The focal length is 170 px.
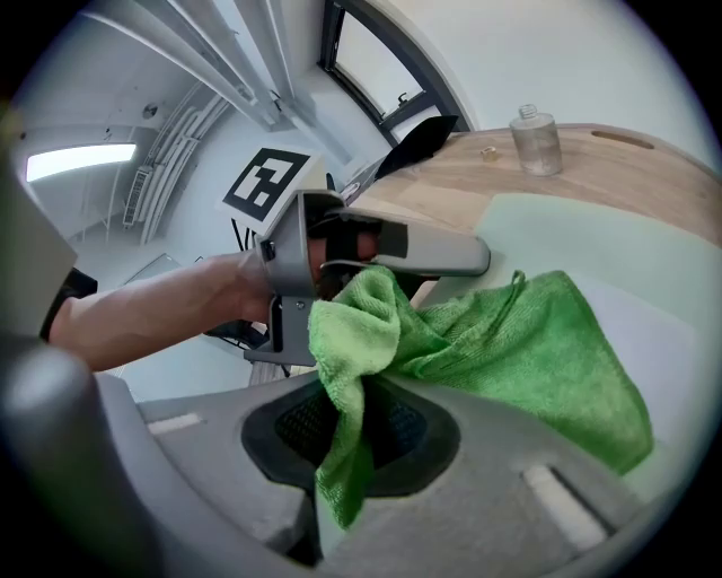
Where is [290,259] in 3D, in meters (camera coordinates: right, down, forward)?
(-0.037, -0.015, 0.088)

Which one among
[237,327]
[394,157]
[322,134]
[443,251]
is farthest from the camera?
[322,134]

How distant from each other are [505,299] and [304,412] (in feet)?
0.447

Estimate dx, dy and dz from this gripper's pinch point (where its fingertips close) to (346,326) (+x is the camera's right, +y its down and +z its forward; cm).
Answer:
(0.1, -3.2, -1.9)

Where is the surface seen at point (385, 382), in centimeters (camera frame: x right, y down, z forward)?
(1.4, 5.0, 8.2)

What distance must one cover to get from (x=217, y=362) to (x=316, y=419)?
330.9 cm

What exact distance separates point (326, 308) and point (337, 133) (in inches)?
87.61

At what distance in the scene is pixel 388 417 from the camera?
0.075 metres

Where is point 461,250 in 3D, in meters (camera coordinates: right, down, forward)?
(0.060, -0.021, 0.089)

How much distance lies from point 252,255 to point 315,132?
247.8 cm

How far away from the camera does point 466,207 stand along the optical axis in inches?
8.80

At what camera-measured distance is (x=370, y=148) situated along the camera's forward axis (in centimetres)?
141.2

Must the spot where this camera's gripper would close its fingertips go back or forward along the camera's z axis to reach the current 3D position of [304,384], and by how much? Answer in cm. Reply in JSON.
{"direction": "back", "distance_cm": 3.1}

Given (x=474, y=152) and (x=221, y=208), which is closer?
(x=221, y=208)

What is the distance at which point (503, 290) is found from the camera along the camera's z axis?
97 millimetres

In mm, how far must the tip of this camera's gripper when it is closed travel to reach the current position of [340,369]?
32

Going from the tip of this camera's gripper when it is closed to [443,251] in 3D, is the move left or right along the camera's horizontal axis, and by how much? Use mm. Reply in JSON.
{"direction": "right", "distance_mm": 55}

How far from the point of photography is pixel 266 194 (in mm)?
88

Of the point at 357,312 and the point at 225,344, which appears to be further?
the point at 225,344

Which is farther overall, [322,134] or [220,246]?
[220,246]

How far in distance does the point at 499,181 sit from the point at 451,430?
328 mm

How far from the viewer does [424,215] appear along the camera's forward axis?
0.946ft

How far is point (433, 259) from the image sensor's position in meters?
0.090

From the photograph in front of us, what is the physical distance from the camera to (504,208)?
109mm

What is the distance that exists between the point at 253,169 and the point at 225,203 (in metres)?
0.031

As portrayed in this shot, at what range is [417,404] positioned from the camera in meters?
0.062

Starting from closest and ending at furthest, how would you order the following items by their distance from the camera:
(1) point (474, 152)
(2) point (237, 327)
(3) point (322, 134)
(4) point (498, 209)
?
(4) point (498, 209)
(1) point (474, 152)
(2) point (237, 327)
(3) point (322, 134)
